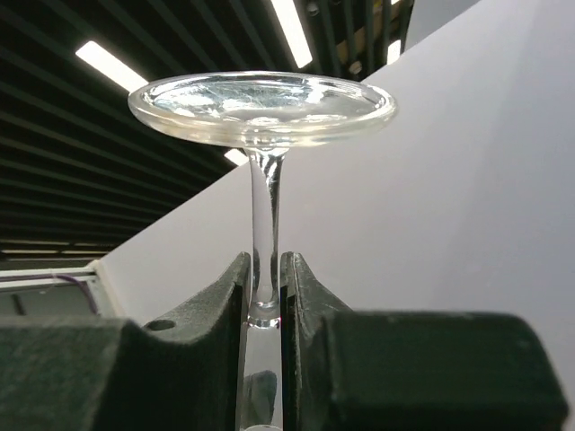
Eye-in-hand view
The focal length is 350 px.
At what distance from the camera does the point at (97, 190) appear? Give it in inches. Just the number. 104.6
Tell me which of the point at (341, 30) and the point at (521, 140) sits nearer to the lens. point at (521, 140)
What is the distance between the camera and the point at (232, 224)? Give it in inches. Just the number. 25.9
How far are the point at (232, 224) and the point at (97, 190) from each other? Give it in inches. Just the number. 95.2
